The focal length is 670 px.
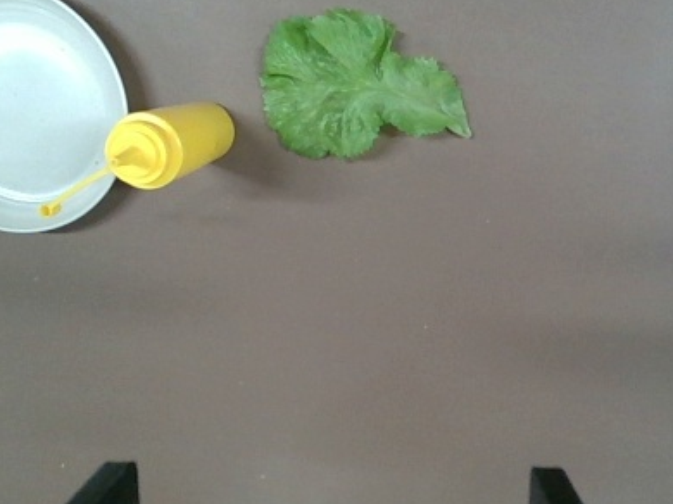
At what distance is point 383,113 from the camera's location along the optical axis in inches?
20.09

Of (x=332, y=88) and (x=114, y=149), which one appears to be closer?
(x=114, y=149)

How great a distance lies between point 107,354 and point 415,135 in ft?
1.113

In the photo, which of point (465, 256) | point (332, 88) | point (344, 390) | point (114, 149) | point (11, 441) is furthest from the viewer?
point (11, 441)

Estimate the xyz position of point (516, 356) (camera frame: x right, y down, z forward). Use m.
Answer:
(0.156, 0.090, 0.571)

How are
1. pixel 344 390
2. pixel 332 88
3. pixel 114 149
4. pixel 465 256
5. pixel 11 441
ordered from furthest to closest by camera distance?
pixel 11 441 > pixel 344 390 > pixel 465 256 > pixel 332 88 > pixel 114 149

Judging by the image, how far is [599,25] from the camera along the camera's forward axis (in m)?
0.492

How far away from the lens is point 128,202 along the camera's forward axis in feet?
1.890

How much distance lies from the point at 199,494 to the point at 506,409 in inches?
11.80

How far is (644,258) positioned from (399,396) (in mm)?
241

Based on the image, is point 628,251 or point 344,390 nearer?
point 628,251

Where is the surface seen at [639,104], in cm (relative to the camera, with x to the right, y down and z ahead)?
(23.7, -11.6, 50.4)

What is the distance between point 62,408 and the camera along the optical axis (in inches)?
25.08

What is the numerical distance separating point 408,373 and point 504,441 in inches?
4.26

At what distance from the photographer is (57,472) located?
657 millimetres

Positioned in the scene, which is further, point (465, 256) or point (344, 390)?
point (344, 390)

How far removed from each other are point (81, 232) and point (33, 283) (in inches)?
2.71

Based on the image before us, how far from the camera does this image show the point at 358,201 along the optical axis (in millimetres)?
552

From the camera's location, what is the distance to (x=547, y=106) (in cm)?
51.3

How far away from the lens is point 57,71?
0.547 meters

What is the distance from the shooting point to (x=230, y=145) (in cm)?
54.9

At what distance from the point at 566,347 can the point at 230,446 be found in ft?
1.041

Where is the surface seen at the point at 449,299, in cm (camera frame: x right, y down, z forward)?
(9.7, 4.0, 56.4)
